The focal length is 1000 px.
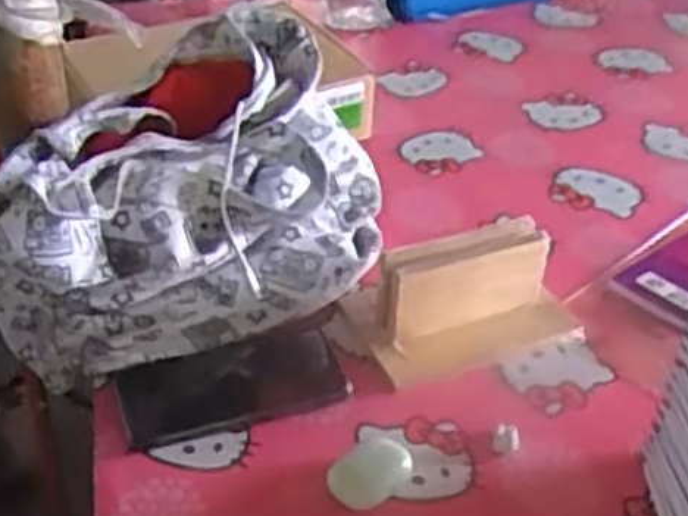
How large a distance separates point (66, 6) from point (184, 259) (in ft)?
0.673

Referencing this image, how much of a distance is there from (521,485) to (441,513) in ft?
0.193

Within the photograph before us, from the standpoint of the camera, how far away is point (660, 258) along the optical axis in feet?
2.839

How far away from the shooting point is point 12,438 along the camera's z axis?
1564 millimetres

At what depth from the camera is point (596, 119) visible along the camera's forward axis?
1075mm

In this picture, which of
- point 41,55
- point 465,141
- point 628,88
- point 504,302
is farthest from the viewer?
point 628,88

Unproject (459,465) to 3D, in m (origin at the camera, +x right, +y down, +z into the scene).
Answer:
(0.077, 0.140, 0.677)

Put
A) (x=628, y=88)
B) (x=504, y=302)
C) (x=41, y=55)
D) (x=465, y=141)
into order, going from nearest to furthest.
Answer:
1. (x=41, y=55)
2. (x=504, y=302)
3. (x=465, y=141)
4. (x=628, y=88)

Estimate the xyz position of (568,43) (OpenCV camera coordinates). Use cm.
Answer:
(26.3, -25.3, 123.4)

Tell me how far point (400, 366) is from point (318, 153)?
174mm

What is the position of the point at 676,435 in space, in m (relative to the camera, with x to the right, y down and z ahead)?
(0.206, 0.111, 0.638)

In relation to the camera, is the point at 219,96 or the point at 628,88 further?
the point at 628,88

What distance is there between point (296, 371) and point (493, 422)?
0.239m

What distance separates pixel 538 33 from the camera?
4.148ft

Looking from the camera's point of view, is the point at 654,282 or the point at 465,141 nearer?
the point at 654,282

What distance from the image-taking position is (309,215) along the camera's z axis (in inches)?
30.72

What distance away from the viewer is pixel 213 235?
779mm

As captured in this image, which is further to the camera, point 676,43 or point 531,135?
point 676,43

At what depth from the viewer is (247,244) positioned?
0.766 m

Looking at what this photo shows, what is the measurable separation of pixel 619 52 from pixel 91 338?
745 mm

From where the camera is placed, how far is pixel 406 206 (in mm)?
936

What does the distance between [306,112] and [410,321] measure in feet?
0.624

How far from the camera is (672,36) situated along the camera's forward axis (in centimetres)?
126.2
